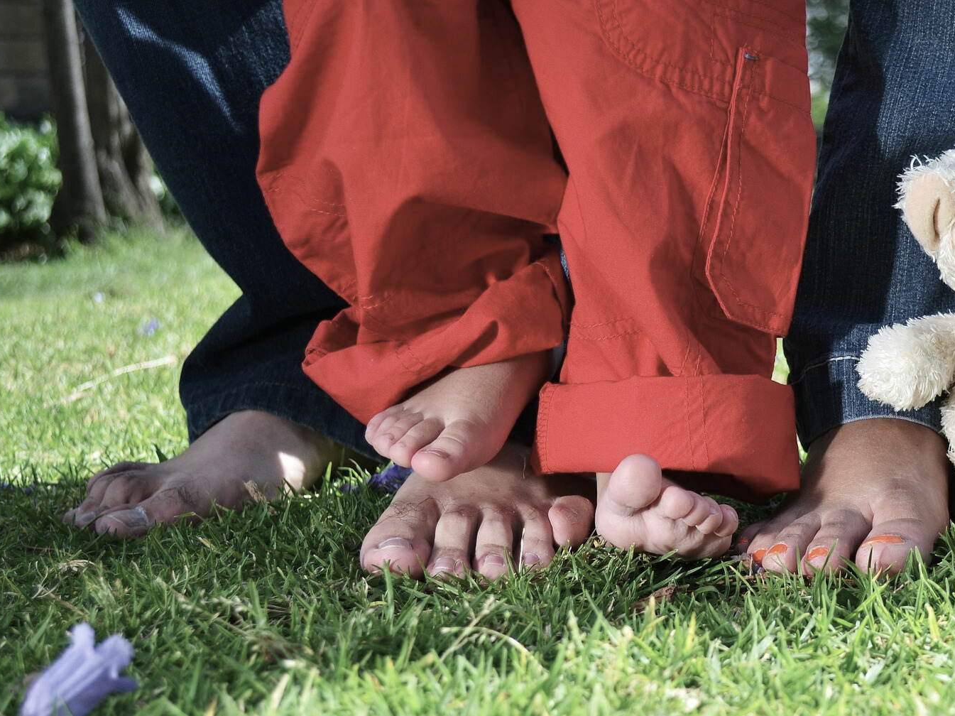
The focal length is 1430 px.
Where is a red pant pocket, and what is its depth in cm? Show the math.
Location: (760, 195)
Edge pixels: (751, 326), (767, 59)
Apparent size = sqrt((767 - 751)^2 + (326 - 59)^2) = 267 px
Actual size: about 12.3 cm
Depth = focal length * actual size / apparent size = 1430 * 12.3 / 267 = 65.9 cm
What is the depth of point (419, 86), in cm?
64.2
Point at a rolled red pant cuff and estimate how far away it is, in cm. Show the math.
Location: (677, 430)
Edge pixels: (540, 419), (794, 438)
Apparent size = sqrt((794 - 540)^2 + (438 - 419)^2) = 255 px
Actual size: about 11.2 cm
Depth = focal length * actual size / apparent size = 1430 * 11.2 / 255 = 62.8 cm
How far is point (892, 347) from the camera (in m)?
0.65
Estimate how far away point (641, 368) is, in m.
0.64
